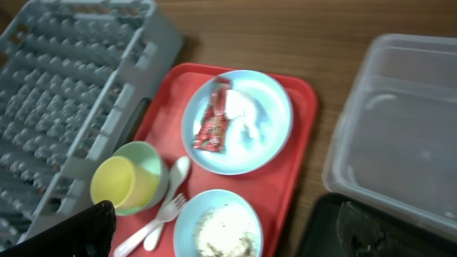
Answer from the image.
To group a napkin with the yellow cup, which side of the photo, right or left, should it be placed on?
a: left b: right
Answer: a
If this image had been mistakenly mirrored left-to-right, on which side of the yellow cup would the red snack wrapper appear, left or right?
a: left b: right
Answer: a
